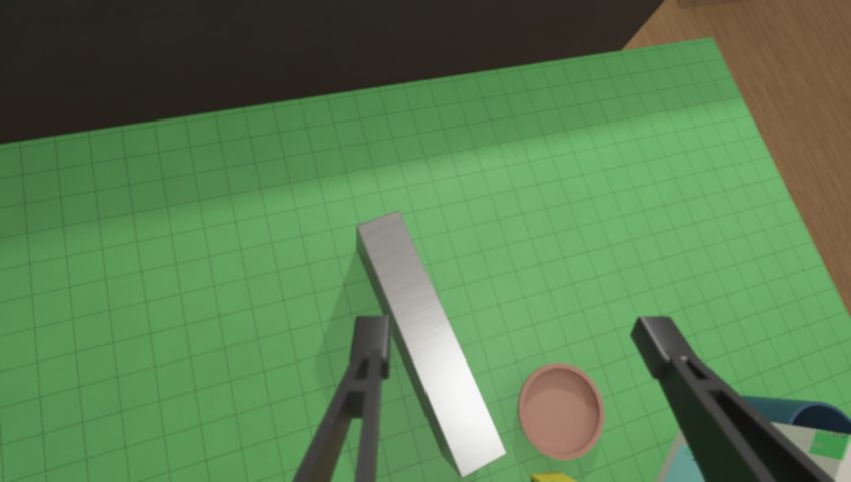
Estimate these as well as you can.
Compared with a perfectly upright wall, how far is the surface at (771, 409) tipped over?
1°
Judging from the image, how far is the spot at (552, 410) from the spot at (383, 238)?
8in
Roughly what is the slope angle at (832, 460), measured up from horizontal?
90°
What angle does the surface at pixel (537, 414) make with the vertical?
90°
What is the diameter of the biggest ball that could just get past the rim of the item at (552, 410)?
3in
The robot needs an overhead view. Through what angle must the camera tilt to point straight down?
18°
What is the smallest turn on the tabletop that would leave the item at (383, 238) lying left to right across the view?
66°
